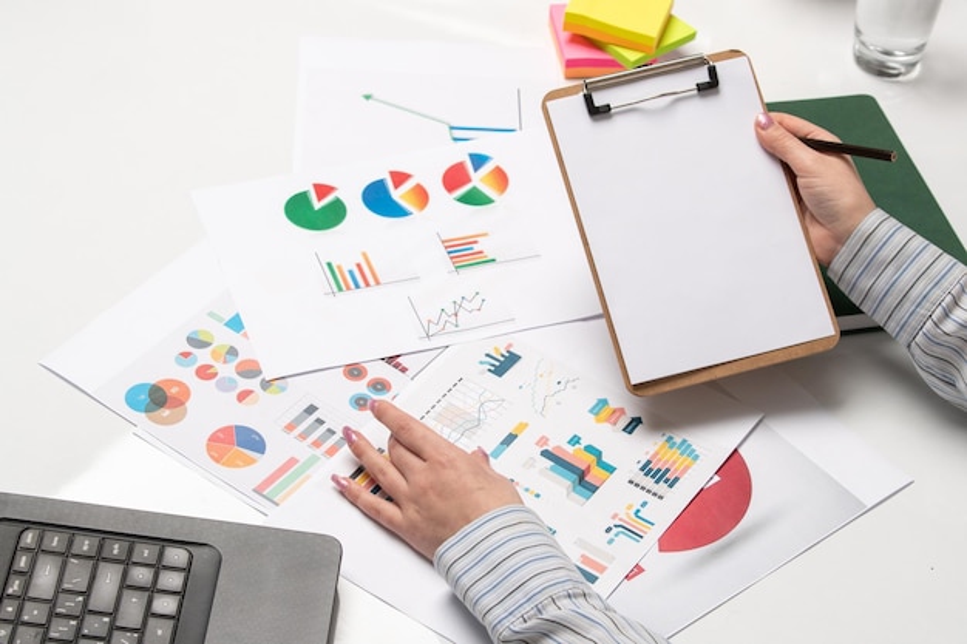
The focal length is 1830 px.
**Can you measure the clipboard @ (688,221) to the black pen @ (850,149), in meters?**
0.138

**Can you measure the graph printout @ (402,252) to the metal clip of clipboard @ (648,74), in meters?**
0.239

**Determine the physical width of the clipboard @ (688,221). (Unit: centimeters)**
16.0

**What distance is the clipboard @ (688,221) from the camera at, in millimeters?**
1334

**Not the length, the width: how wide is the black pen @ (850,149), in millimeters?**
8

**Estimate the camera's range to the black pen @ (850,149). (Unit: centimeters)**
136.2

